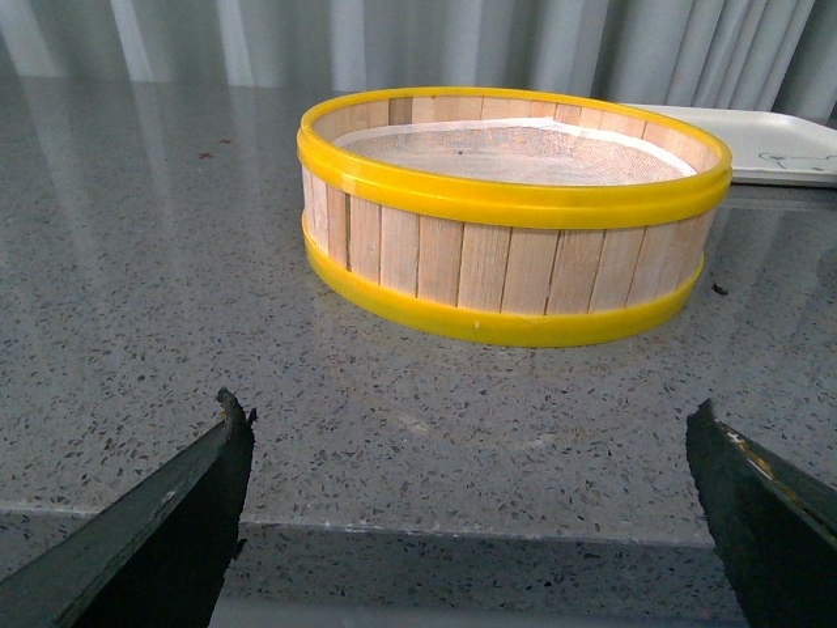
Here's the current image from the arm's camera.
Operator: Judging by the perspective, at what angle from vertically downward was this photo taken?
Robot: 58 deg
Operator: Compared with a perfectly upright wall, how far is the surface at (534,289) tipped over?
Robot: 0 deg
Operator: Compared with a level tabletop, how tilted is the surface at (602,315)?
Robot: 80 deg
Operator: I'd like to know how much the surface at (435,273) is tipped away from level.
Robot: 90 deg
